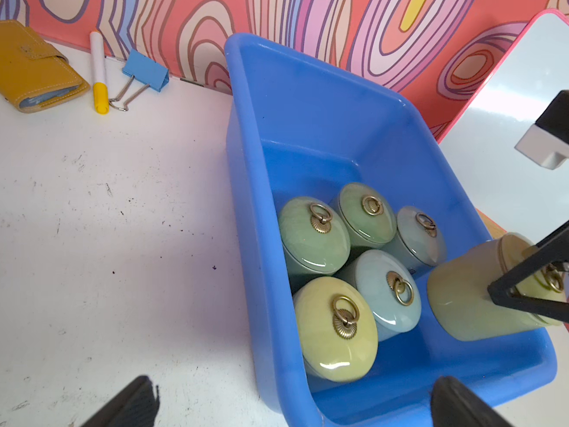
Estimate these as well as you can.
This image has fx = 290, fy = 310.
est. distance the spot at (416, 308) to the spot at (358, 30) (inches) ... 17
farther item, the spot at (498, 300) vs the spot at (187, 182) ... spot at (187, 182)
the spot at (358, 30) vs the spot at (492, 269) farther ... spot at (358, 30)
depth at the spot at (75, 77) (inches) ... 14
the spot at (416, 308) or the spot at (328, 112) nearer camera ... spot at (416, 308)
